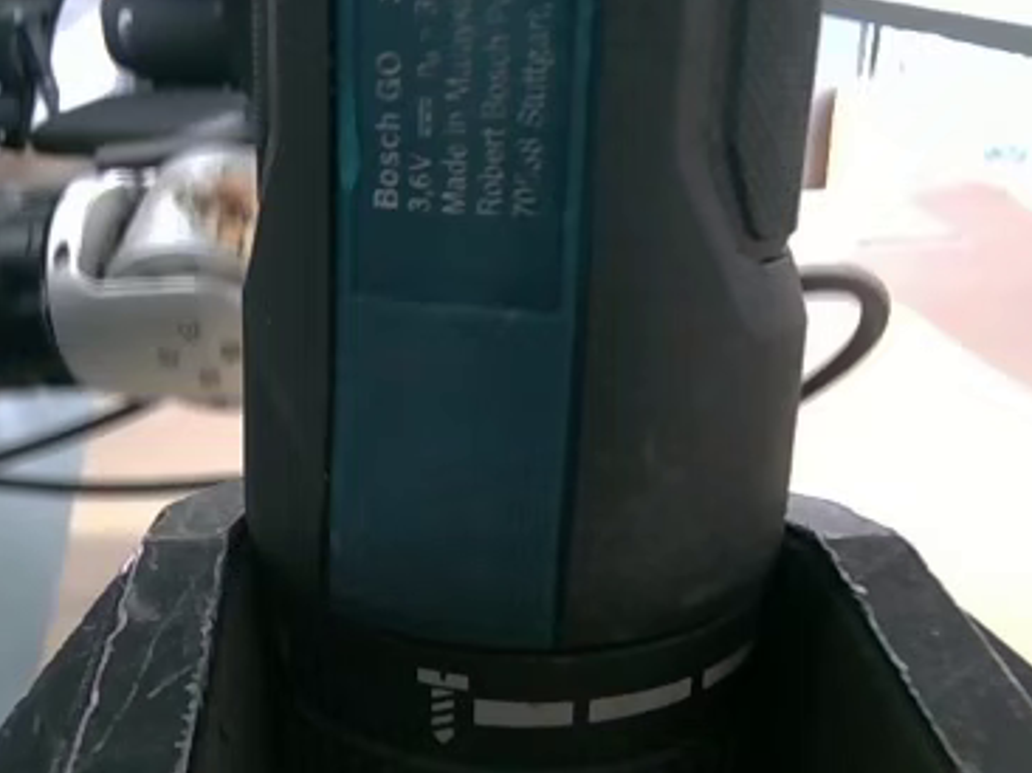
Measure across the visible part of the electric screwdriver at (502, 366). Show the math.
Actual size: about 3.6 cm
Edge pixels: (245, 362), (798, 372)
Size in pixels = sqrt((798 - 245)^2 + (372 - 362)^2) = 553 px
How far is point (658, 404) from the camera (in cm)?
6.5
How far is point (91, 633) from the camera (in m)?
0.069
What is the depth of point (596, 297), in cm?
6.3
